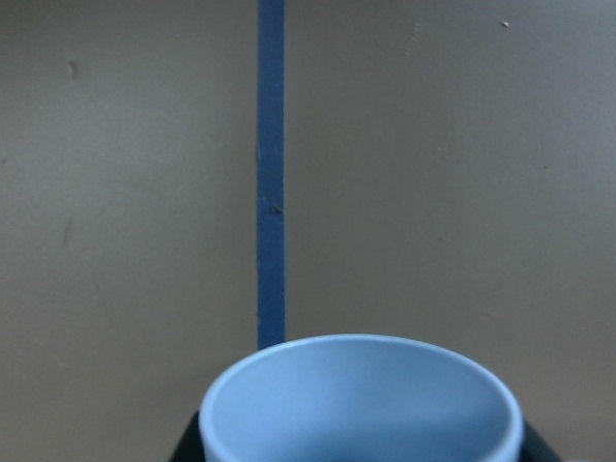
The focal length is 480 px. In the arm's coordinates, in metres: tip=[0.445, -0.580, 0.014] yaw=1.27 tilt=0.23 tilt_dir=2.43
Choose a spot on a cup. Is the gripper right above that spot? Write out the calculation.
Cup: at (328, 414)
Spot straight below the gripper: (351, 423)
Gap right in the image ≈ -0.009 m
Gap up in the image ≈ 0.007 m
Image right, in the arm's axes = (cos(yaw), sin(yaw)) = (cos(1.27), sin(1.27)) = (0.296, 0.955)
Image up, in the arm's axes = (-sin(yaw), cos(yaw)) = (-0.955, 0.296)
Move = gap right × image right + gap up × image up = -0.009 × (0.296, 0.955) + 0.007 × (-0.955, 0.296) = (-0.009, -0.007) m
Goal = tip + move = (0.445, -0.580) + (-0.009, -0.007) = (0.436, -0.587) m
Distance to move = √((-0.009)² + (-0.007)²) = 0.011 m
Lined up (within 0.02 m)? 0.011 < 0.02, so yes
